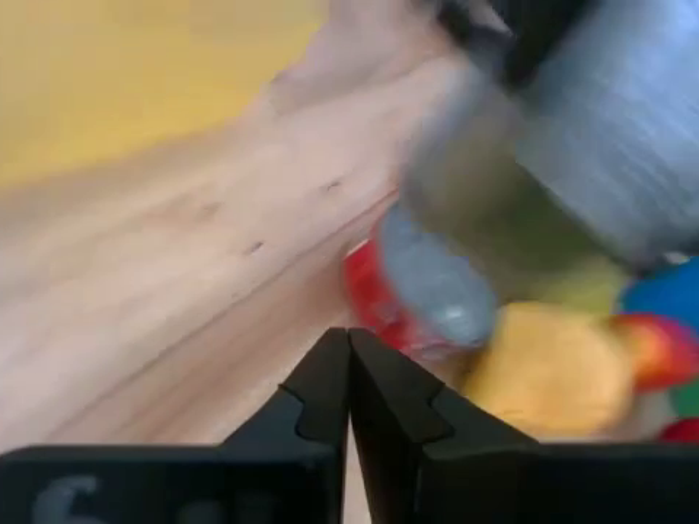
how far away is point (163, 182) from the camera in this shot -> 217 mm.
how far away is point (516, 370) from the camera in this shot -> 241 mm.
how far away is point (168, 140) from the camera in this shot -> 231 mm.
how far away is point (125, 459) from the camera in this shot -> 33 mm.
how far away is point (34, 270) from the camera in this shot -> 162 mm.
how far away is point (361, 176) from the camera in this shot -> 323 mm.
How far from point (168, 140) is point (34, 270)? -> 98 mm.
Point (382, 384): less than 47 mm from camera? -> No.
